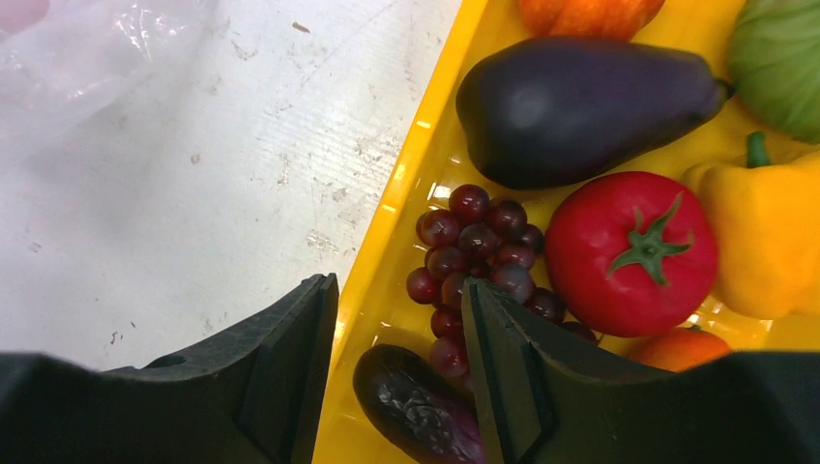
How far forward until the jaws are level with the yellow pepper located at (x=764, y=232)? Answer: 3.6 cm.
For alignment with the yellow pepper located at (x=764, y=232), would you move the gripper left or right? Answer: Right.
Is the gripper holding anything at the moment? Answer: No, it doesn't appear to be holding anything.
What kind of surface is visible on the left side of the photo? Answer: It is a white surface with scuffs and dark specks on it.
Side offset from my fingertips to the slim purple eggplant located at (x=416, y=411)? Answer: Right by 0.8 cm.
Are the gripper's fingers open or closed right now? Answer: The gripper is open, with a clear gap between its two fingers.
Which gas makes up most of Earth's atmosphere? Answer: Nitrogen
